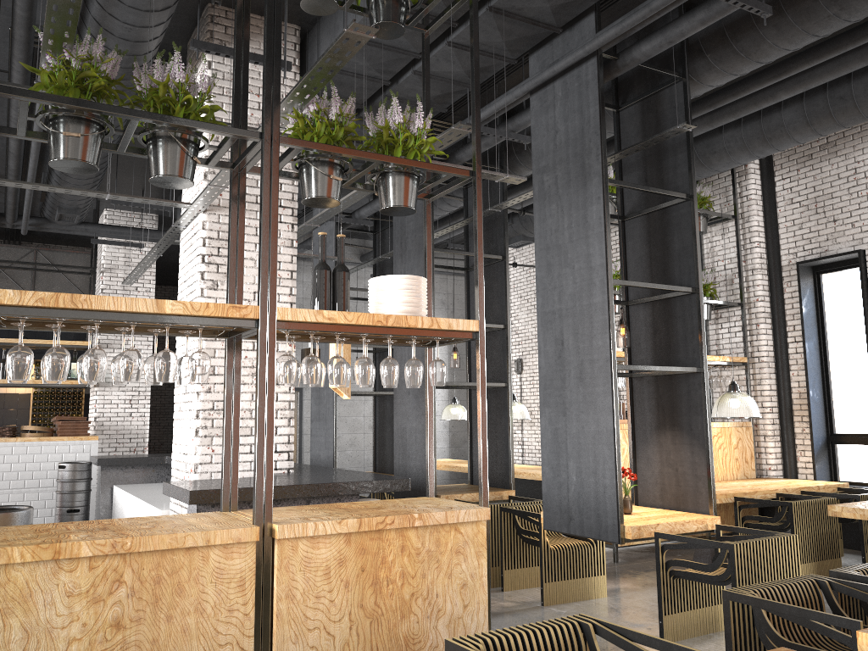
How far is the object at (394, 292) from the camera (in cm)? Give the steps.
Endpoints: (368, 295), (426, 290)
Real size ≈ 33.0 cm
Size in the image = √((426 − 368)² + (295 − 290)²) = 58 px
Focal length ≈ 750 px
Distance from the camera = focal length × real size ÷ size in the image = 750 × 33.0 ÷ 58 = 426.7 cm
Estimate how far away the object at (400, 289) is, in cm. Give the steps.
Endpoints: (367, 289), (426, 288)
Real size ≈ 33.3 cm
Size in the image = √((426 − 367)² + (289 − 288)²) = 59 px
Distance from the camera = focal length × real size ÷ size in the image = 750 × 33.3 ÷ 59 = 423.3 cm
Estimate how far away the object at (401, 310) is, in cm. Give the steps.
Endpoints: (369, 307), (427, 311)
Real size ≈ 33.0 cm
Size in the image = √((427 − 369)² + (311 − 307)²) = 58 px
Distance from the camera = focal length × real size ÷ size in the image = 750 × 33.0 ÷ 58 = 426.7 cm
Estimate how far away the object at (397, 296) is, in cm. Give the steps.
Endpoints: (367, 295), (426, 295)
Real size ≈ 33.3 cm
Size in the image = 426 − 367 = 59 px
Distance from the camera = focal length × real size ÷ size in the image = 750 × 33.3 ÷ 59 = 423.3 cm
